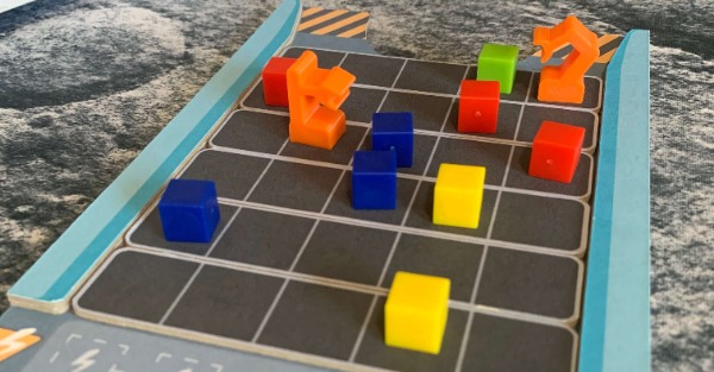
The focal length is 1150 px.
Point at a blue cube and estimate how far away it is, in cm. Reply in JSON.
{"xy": [189, 210], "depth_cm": 20.0}
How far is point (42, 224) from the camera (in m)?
0.215
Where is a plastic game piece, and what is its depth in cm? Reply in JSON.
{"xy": [317, 101], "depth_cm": 23.1}
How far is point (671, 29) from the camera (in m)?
0.289
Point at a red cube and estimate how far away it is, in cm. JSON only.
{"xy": [556, 151], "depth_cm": 21.3}
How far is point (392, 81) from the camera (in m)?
0.254
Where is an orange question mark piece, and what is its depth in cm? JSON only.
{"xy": [572, 64], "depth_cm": 23.9}
